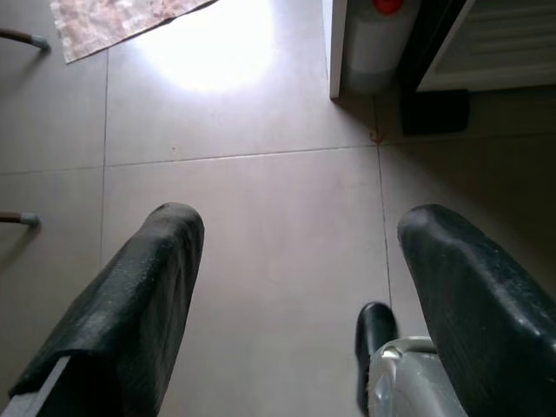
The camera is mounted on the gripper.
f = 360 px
Query: What's the distance to pixel [490, 251] from the camera position? Answer in a sentence.
Result: The range from the camera to pixel [490, 251] is 6.9 centimeters.
Query: What's the distance to pixel [294, 283] from the camera position? Answer in a sentence.
Result: The range from the camera to pixel [294, 283] is 67.0 centimeters.
Query: What's the distance to pixel [446, 298] from the camera position? Answer in a sentence.
Result: The range from the camera to pixel [446, 298] is 7.6 centimeters.
Query: What's the distance to the rug at [113, 23] from the camera position? Answer in a sentence.
Result: The range from the camera to the rug at [113, 23] is 80.6 centimeters.
Query: What's the distance to pixel [294, 284] from the camera position? Answer in a sentence.
Result: The range from the camera to pixel [294, 284] is 67.0 centimeters.
